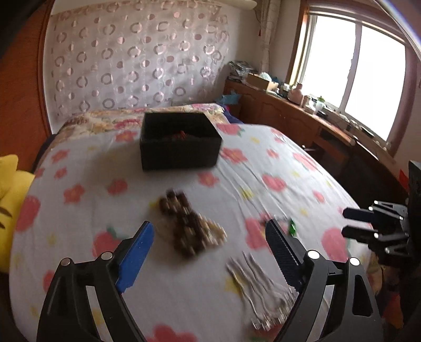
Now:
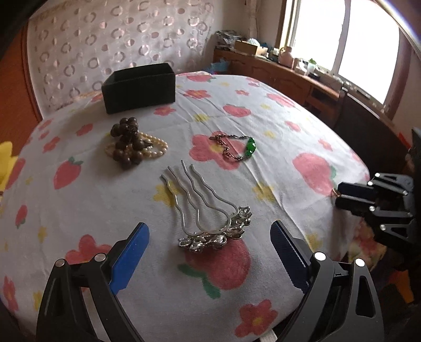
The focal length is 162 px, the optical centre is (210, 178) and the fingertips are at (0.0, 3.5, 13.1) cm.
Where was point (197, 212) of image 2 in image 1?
[261, 298]
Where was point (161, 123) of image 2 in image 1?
[210, 199]
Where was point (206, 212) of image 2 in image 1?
[267, 297]
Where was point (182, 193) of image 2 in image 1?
[247, 284]
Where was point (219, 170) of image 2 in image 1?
[271, 257]
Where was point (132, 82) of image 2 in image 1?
[175, 144]
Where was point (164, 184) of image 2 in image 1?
[231, 275]
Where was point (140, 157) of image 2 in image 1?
[202, 247]
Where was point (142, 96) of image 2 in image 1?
[185, 159]
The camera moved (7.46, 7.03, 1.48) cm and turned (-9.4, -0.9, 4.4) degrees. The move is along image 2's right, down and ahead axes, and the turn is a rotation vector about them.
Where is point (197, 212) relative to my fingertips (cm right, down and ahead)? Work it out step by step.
Match in image 1: (261, 298)
Lens distortion: too large to triangulate
Estimated depth: about 13.4 cm
Right of the camera = (x - centre x) * depth / focal length = (197 - 210) * 13.4 / 162 = -1.1 cm
Down from the camera = (y - centre y) * depth / focal length = (212 - 178) * 13.4 / 162 = 2.8 cm
Offset = (right, down, depth) - fingertips = (-1.1, 2.8, 13.4) - (0.0, 3.5, 13.1) = (-1.1, -0.7, 0.3) cm
Between the fingers? maybe
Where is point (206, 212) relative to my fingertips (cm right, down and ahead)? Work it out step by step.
Match in image 1: (267, 297)
Lens distortion: too large to triangulate
Estimated depth: about 13.5 cm
Right of the camera = (x - centre x) * depth / focal length = (206 - 210) * 13.5 / 162 = -0.3 cm
Down from the camera = (y - centre y) * depth / focal length = (212 - 178) * 13.5 / 162 = 2.8 cm
Offset = (right, down, depth) - fingertips = (-0.3, 2.8, 13.5) - (0.0, 3.5, 13.1) = (-0.3, -0.7, 0.4) cm
Between the fingers? maybe
